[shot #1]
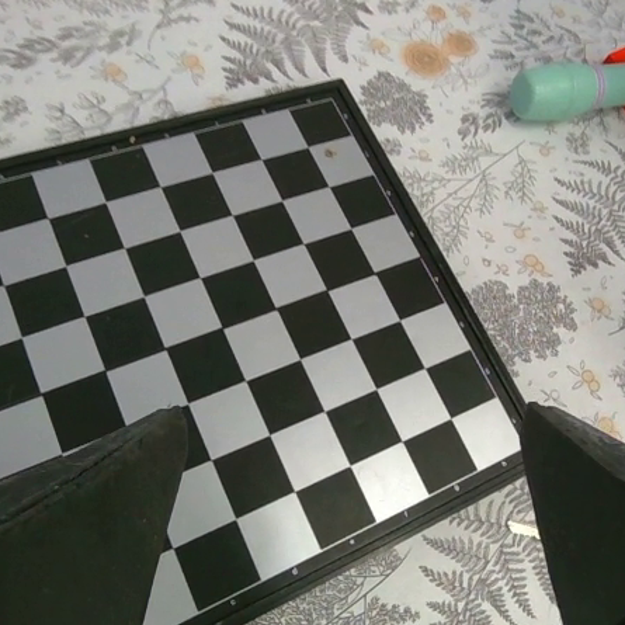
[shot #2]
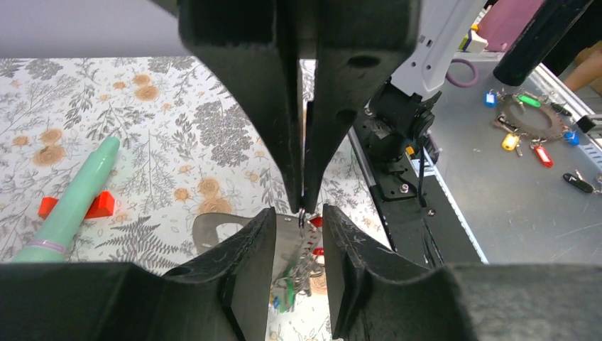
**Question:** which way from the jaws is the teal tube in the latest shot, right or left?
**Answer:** left

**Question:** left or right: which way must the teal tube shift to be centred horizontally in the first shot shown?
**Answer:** left

